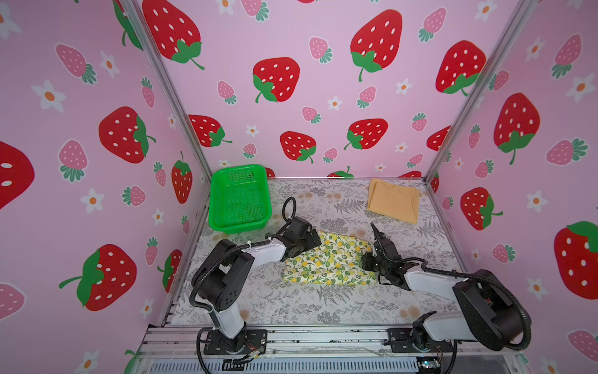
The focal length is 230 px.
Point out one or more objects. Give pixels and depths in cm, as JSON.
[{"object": "tan yellow skirt", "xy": [402, 203], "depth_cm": 112.0}]
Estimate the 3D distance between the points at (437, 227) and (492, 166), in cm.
33.7
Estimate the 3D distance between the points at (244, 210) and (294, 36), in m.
0.738
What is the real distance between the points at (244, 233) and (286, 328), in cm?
43.4
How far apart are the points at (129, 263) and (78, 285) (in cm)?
15.6
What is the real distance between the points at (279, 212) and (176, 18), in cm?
79.5
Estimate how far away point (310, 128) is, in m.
1.045
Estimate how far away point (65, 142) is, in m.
0.520
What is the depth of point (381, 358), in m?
0.727
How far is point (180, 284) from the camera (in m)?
0.908
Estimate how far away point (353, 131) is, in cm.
106.6
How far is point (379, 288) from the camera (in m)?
0.873
